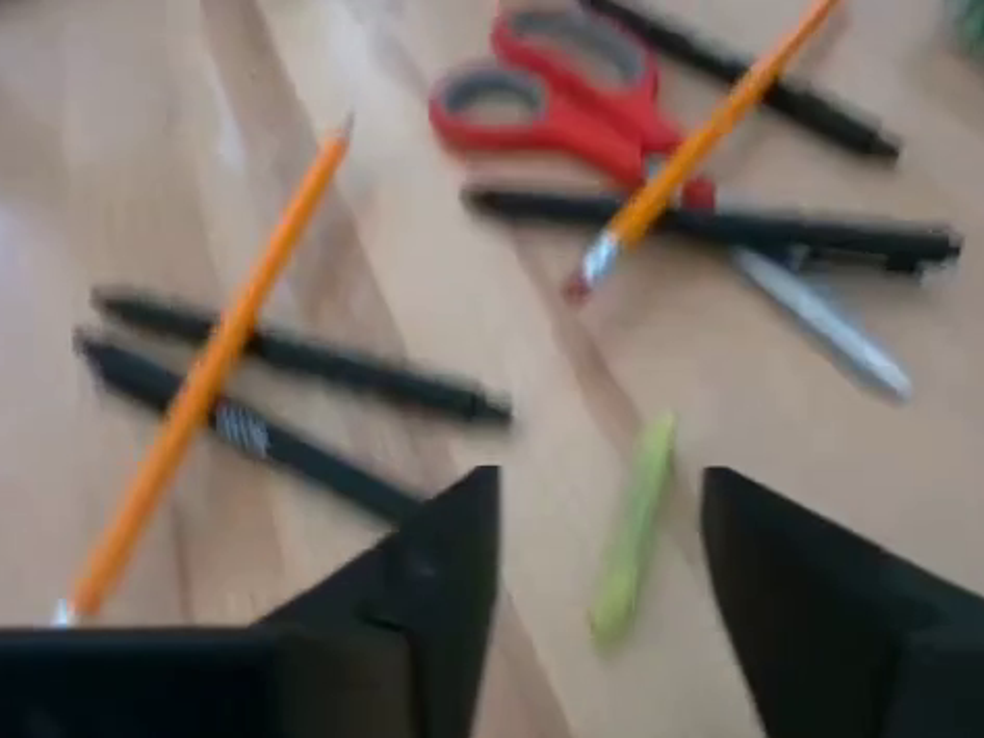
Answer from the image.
- If I tell someone standing where the camera is to look right of the red-handled scissors seen at (600, 123) to find the orange pencil seen at (206, 375), is that correct advice?
= no
- If this photo were mirrored by mistake, on which side of the red-handled scissors seen at (600, 123) would the orange pencil seen at (206, 375) appear, right or left?
= right
- Scrolling through this picture from its upper end, which of the red-handled scissors seen at (600, 123) or the orange pencil seen at (206, 375) do you come across first?
= the red-handled scissors
